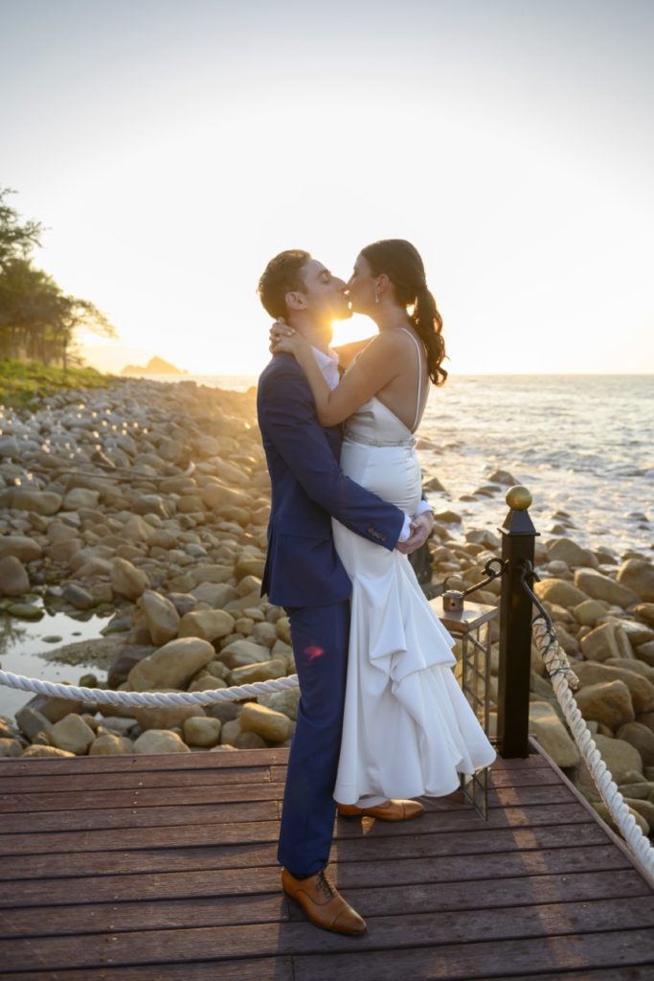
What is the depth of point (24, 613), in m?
7.535
